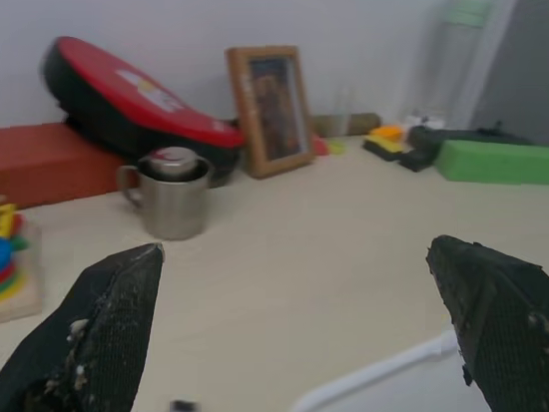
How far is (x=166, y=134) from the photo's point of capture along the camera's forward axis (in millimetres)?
443

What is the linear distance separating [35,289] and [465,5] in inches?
32.41

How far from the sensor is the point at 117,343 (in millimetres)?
71

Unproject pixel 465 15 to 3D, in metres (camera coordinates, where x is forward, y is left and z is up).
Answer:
(0.752, -0.355, 0.355)

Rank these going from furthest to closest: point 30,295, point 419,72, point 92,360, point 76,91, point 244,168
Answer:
1. point 419,72
2. point 244,168
3. point 76,91
4. point 30,295
5. point 92,360

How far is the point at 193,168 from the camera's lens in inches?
16.17

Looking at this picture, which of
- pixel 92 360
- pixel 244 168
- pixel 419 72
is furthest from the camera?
pixel 419 72

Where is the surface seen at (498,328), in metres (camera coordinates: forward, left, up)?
(0.076, -0.043, -0.024)

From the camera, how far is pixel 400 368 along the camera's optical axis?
17.2cm

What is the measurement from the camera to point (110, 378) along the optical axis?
2.65 inches

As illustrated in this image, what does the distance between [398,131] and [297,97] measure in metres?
0.280

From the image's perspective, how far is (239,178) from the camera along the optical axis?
0.583 metres

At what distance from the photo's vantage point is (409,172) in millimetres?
681

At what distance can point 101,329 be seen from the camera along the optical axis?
6.5 centimetres

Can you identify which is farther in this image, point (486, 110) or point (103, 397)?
point (486, 110)

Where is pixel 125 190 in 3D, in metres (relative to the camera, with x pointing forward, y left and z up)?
(0.446, 0.168, 0.018)

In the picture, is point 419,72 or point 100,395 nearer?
point 100,395

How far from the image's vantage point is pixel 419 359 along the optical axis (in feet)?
0.578

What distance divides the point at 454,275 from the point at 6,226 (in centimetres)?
37.8

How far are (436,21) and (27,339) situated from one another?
95.0 centimetres

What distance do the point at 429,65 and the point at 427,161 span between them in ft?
0.902

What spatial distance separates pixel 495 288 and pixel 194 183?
1.106 feet

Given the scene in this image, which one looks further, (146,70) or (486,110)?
(486,110)
